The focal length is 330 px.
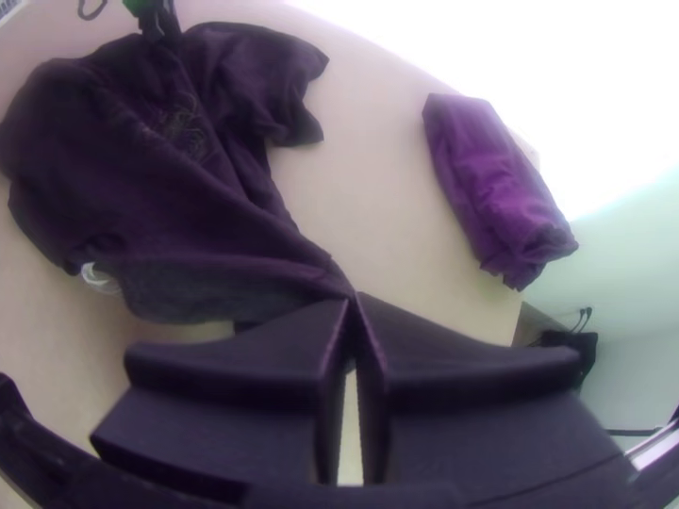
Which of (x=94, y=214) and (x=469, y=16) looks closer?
(x=94, y=214)

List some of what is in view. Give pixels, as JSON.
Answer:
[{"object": "shirt", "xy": [185, 208]}]

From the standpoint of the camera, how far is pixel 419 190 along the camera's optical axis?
394 mm

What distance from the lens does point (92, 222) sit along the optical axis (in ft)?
0.764

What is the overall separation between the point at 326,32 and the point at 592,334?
5.428 ft

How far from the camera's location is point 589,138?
1.665 feet

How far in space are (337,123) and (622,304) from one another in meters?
1.300

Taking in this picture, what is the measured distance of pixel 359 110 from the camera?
1.335 ft

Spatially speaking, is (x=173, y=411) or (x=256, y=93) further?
(x=256, y=93)

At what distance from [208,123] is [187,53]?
15.2 centimetres

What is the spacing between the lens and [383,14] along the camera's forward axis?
1.644 ft

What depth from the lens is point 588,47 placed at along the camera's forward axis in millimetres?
354

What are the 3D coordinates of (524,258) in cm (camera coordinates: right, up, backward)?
(20.8, -1.0, -32.4)

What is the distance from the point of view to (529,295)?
1.173 m

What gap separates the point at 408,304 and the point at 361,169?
0.557 feet

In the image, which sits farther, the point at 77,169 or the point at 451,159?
the point at 451,159

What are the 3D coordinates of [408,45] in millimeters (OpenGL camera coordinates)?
(128, 387, -504)

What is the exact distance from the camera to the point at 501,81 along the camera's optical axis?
1.706 ft
